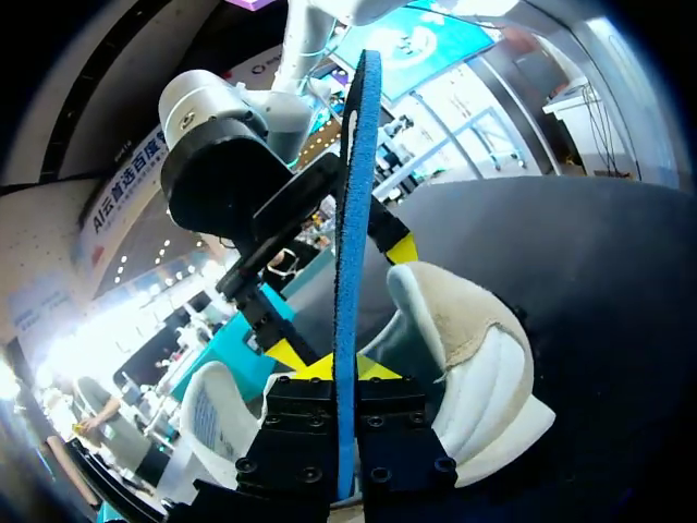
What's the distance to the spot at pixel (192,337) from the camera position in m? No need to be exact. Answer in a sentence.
It's about 4.3 metres away.
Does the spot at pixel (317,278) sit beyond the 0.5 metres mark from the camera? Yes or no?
Yes
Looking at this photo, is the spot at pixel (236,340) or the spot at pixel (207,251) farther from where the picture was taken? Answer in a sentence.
The spot at pixel (207,251) is farther.
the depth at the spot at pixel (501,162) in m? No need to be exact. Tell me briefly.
Maybe 2.3 metres.
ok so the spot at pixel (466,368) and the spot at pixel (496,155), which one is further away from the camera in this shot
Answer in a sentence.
The spot at pixel (496,155) is further.
